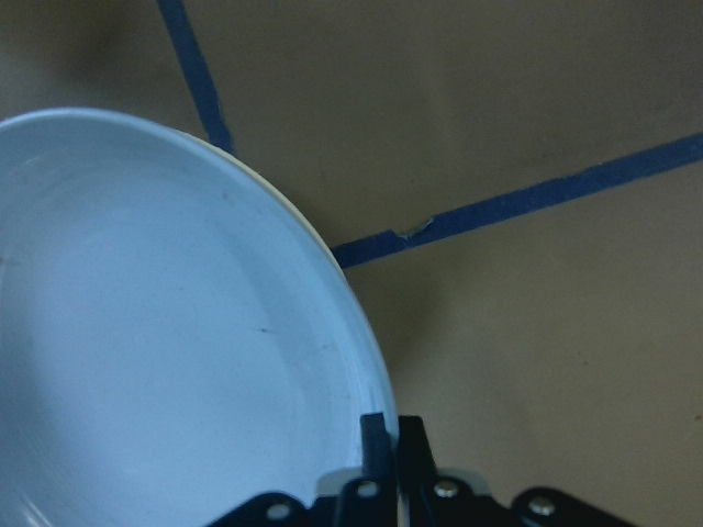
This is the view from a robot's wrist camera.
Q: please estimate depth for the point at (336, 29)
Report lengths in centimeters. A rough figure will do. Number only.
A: 19
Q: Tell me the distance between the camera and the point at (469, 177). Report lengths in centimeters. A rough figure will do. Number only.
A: 20
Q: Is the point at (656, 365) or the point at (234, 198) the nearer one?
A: point at (234, 198)
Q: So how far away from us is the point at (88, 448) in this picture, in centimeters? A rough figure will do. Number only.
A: 19
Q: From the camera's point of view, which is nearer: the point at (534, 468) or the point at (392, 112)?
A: point at (392, 112)
